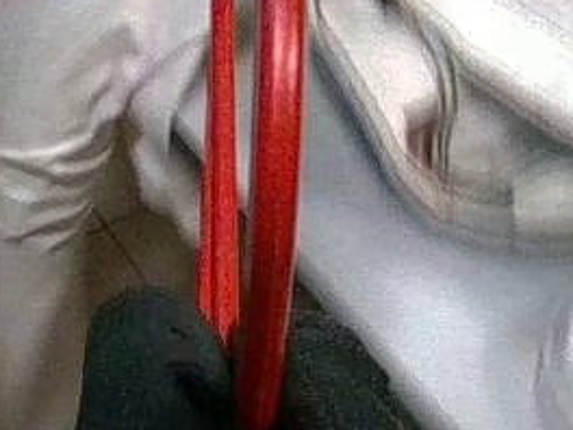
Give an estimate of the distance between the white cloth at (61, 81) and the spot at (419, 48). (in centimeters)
My estimate is 14.6 centimeters.
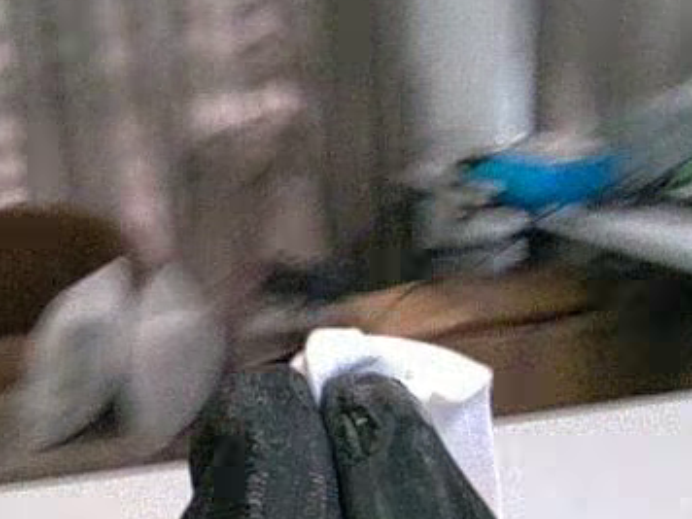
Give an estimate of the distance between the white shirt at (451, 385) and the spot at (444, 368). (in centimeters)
My estimate is 0.4 centimeters.
